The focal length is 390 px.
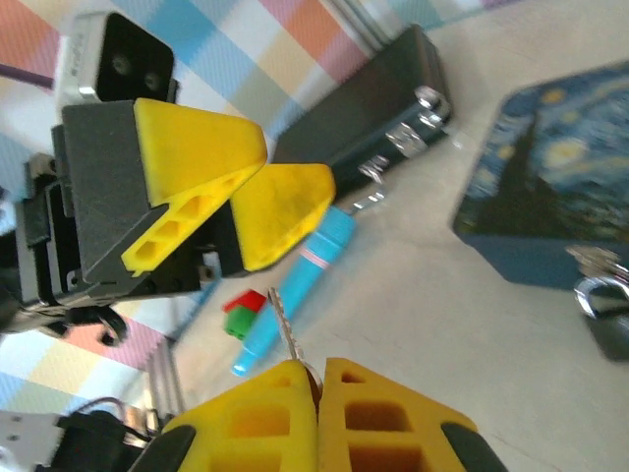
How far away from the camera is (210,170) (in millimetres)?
116

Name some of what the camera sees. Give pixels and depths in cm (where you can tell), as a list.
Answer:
- Starry Night tin [555,187]: 22.1 cm
- bench [441,294]: 33.3 cm
- light-blue stick [301,281]: 45.8 cm
- black case [370,103]: 48.7 cm
- padlock [607,320]: 20.7 cm
- key [280,320]

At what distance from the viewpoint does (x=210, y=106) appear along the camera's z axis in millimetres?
696

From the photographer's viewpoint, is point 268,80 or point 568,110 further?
point 268,80

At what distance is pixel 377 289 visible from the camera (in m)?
0.393

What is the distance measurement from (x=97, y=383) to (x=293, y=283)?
525 millimetres

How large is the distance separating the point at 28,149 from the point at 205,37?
1.107 feet

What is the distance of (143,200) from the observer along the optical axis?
0.111 meters

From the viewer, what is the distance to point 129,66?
17.9 cm

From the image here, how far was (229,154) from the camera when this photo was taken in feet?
0.389

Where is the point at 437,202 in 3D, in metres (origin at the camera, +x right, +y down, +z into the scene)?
(0.132, -0.036, 0.398)

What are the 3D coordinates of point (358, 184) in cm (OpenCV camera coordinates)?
(6.3, -6.9, 50.1)

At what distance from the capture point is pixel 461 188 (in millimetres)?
384

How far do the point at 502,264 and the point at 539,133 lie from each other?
0.089 m

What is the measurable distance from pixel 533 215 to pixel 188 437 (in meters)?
0.223

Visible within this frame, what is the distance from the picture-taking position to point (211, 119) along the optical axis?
0.119 metres

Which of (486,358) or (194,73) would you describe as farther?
(194,73)

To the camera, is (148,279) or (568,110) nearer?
(148,279)
